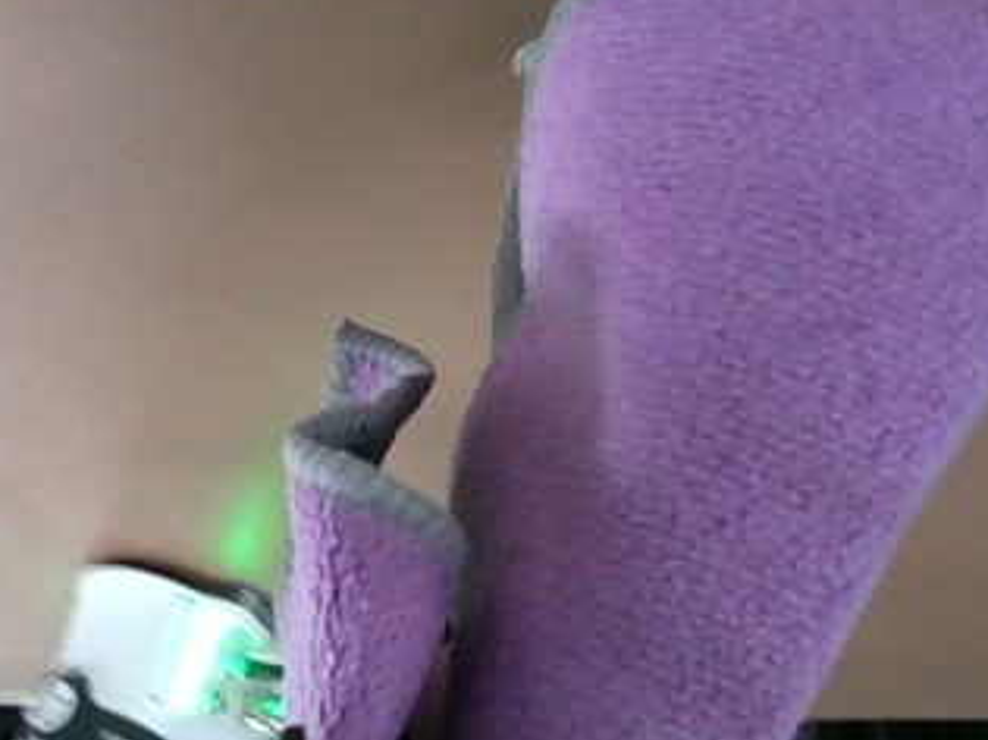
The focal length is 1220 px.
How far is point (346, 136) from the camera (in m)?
0.527
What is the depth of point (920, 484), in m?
0.159
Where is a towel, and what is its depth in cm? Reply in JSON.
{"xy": [798, 374], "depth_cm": 15.9}
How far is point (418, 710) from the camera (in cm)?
16.1
